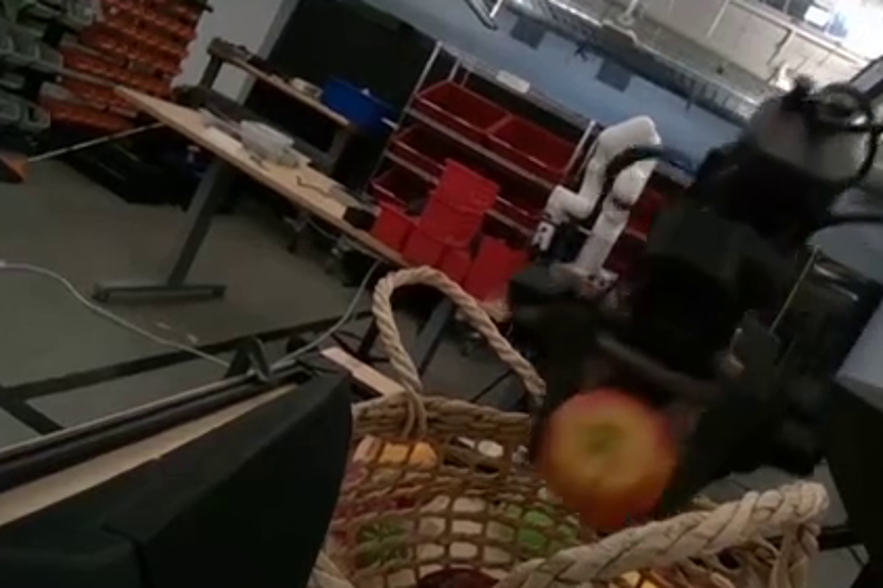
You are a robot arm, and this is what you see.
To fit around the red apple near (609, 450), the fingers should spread 2.2 inches.
